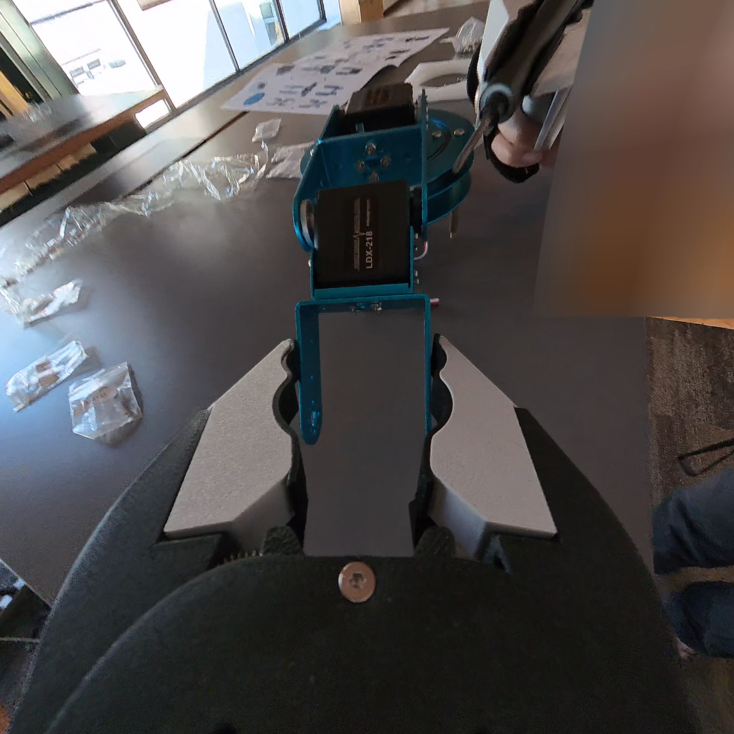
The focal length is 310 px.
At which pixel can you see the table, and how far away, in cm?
[198,317], 25.9 cm

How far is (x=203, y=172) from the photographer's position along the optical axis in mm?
377

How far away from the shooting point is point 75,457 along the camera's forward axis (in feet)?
0.659

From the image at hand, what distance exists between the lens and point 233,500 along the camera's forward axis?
67mm

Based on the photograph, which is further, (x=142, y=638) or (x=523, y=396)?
(x=523, y=396)

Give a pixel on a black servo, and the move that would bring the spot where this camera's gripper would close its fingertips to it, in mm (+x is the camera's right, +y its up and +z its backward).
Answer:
(363, 234), offset (-1, 39, 28)

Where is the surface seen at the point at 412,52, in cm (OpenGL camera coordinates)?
(8.6, 59.7, -58.5)

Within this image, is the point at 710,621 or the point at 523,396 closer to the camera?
the point at 523,396

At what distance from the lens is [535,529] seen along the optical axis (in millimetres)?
61

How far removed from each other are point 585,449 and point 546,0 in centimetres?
20.9

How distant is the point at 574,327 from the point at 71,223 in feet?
1.764

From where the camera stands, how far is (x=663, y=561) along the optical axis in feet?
2.414

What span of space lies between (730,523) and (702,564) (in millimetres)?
204

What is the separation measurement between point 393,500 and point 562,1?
24.1cm

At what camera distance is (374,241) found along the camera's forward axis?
0.123 metres

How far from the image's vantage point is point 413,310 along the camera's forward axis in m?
0.224

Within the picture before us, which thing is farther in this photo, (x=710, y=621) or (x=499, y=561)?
(x=710, y=621)

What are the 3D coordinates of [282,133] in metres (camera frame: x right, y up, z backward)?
(-0.129, 0.357, -0.470)

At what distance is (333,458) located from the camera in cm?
17.2

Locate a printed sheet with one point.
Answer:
(330, 67)
